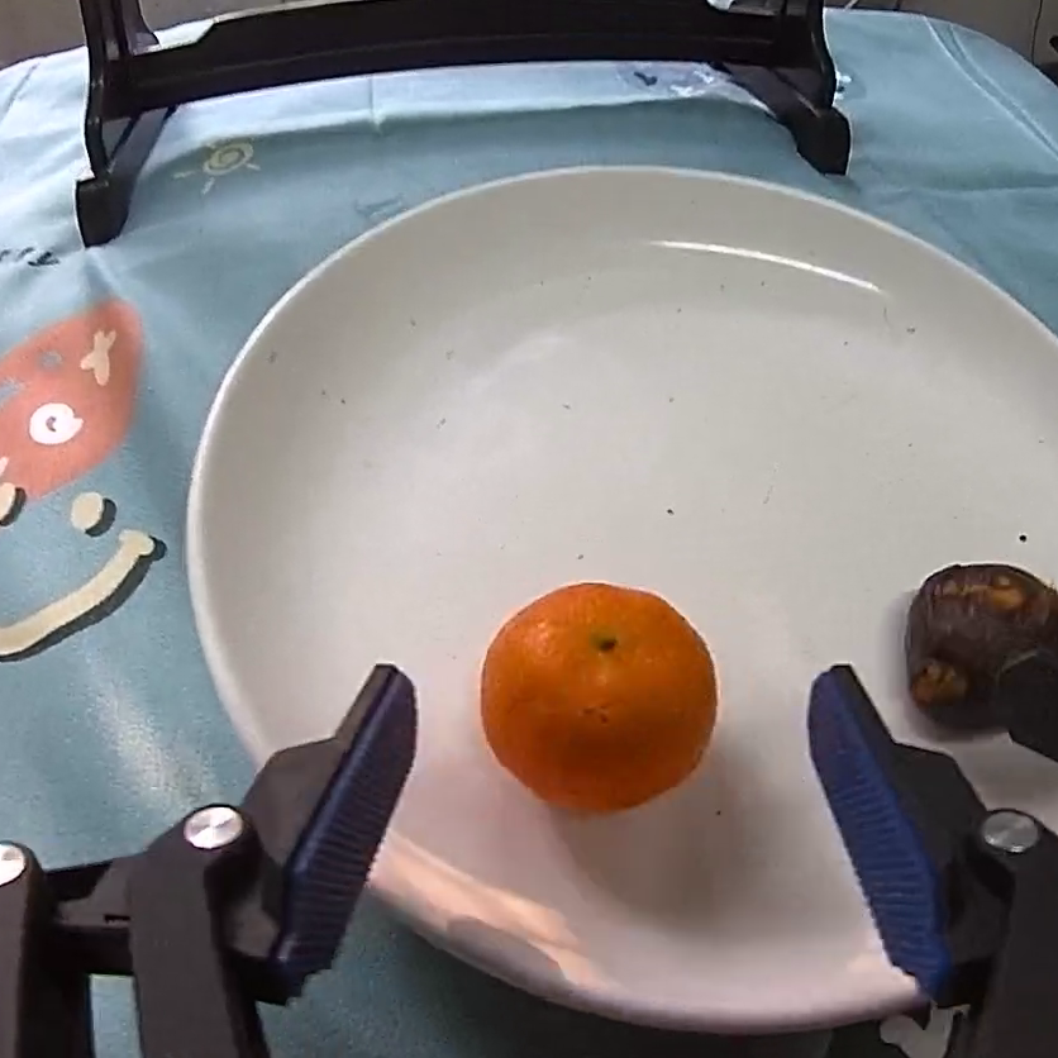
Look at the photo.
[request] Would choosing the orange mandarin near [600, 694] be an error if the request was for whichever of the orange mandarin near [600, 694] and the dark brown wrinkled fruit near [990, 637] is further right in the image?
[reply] Yes.
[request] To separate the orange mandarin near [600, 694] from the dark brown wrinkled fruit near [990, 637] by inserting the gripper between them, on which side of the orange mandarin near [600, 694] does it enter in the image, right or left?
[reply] Right.
